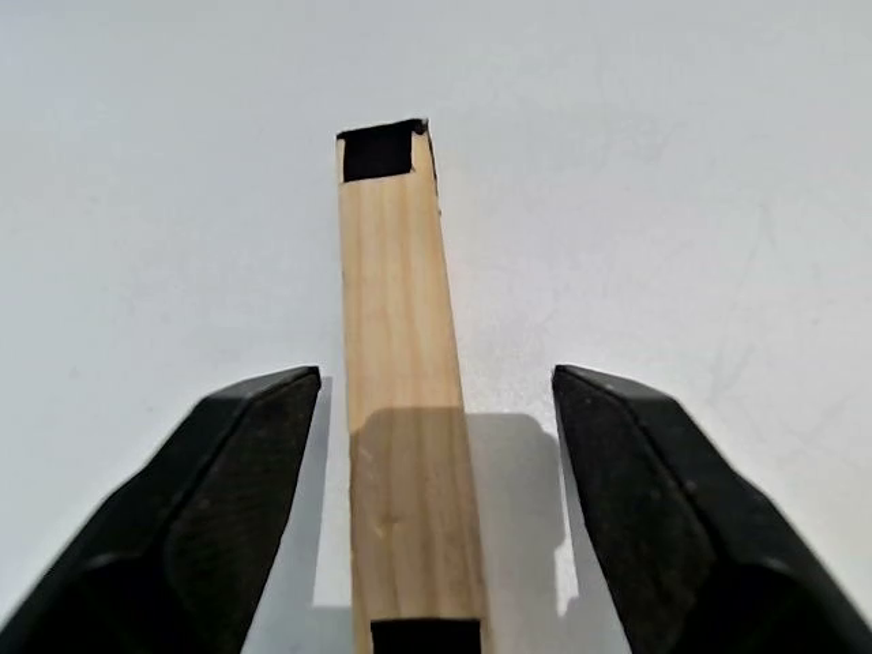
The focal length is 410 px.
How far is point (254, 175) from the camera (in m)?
0.139
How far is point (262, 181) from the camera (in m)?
0.138
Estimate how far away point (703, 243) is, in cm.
11.8
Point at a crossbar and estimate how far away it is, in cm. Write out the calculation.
Location: (394, 274)
Endpoints: (348, 397), (459, 385)
Size in pixels = sqrt((459 - 348)**2 + (397 - 385)**2) = 112 px
Actual size ~ 2.6 cm
Distance from the camera = focal length * actual size / size in pixels = 410 * 2.6 / 112 = 9.5 cm
